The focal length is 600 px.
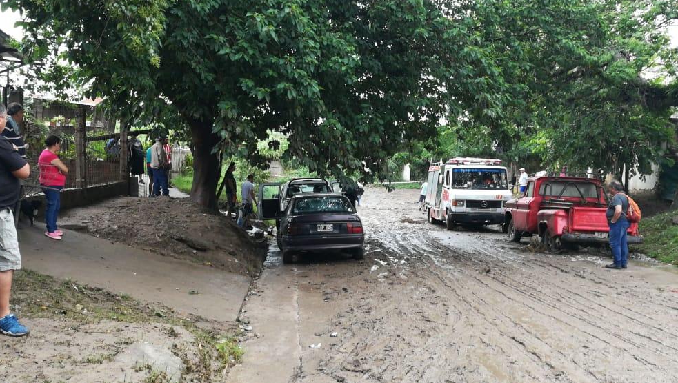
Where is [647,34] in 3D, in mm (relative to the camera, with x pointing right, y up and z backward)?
(8356, 4247, -16709)

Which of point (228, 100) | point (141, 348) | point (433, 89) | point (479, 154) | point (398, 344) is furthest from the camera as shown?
point (479, 154)

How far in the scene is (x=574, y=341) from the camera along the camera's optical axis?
22.0 ft

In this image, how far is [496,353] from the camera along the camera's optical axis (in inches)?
245

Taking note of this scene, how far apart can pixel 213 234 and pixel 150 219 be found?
158 cm

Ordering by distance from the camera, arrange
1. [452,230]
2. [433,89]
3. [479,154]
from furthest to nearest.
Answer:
[479,154] > [452,230] > [433,89]

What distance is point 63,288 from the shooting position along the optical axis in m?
7.56

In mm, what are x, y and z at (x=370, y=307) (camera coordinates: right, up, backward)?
(450, -1688, -8759)

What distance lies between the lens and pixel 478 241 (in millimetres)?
18315

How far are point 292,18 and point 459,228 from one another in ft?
48.0

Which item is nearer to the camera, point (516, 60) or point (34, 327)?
point (34, 327)

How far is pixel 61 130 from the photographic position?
16.9m

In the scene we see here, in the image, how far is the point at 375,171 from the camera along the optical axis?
1467cm

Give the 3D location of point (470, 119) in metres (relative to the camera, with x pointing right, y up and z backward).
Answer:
(3.17, 1.73, -14.81)

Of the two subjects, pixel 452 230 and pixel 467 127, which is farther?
pixel 452 230

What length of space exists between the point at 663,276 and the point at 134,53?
1053 cm

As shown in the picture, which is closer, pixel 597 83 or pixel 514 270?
pixel 514 270

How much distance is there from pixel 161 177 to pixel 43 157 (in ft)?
27.4

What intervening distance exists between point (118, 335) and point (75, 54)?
21.1 ft

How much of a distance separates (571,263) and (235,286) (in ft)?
24.4

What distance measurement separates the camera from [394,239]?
18.5 metres

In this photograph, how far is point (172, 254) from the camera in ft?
38.7

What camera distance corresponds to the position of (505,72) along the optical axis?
47.6 ft
